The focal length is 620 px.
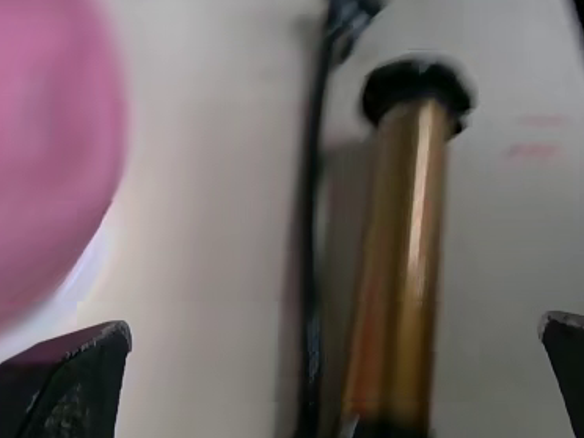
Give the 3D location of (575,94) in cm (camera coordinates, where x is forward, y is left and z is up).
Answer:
(28.0, -12.5, 5.4)

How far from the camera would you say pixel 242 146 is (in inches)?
10.14

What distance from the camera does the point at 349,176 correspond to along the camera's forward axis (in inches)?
9.73

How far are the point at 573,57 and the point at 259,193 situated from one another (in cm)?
16.6

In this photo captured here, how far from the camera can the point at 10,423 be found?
2.41 inches

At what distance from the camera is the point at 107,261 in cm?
22.3

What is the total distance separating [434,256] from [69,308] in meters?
0.123

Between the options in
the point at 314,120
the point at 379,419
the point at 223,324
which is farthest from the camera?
the point at 314,120

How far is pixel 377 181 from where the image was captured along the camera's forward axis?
0.219 metres

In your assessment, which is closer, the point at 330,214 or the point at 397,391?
the point at 397,391

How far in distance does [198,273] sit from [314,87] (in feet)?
0.344

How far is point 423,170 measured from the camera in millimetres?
212

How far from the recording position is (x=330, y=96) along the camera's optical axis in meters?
0.276

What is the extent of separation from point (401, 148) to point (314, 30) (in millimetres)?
110

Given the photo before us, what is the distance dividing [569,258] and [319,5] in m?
0.173

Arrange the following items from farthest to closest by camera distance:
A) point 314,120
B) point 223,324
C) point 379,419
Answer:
point 314,120
point 223,324
point 379,419

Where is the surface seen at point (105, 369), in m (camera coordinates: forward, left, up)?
(0.088, 0.027, -0.022)

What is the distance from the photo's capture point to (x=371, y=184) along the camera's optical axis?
221 mm

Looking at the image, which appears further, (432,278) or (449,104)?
(449,104)

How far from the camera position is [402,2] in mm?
319

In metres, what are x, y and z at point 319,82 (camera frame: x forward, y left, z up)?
(0.277, -0.012, 0.058)

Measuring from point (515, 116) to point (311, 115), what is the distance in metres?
0.087

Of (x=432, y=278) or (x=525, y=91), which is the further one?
(x=525, y=91)
